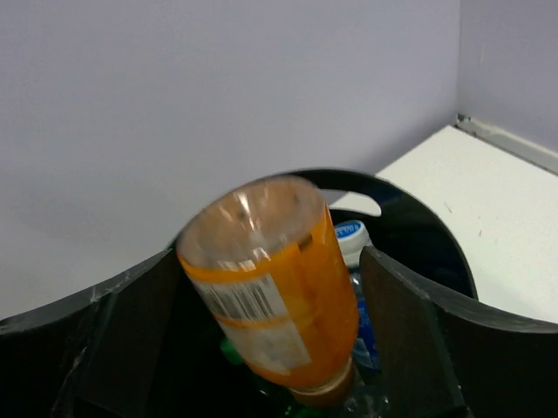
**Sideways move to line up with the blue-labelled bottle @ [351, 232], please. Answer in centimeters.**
Right 5.8 centimeters.

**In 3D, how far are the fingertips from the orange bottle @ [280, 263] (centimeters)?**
~2.0 centimeters.

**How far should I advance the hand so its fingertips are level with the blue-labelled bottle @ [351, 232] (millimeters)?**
~71 millimeters.

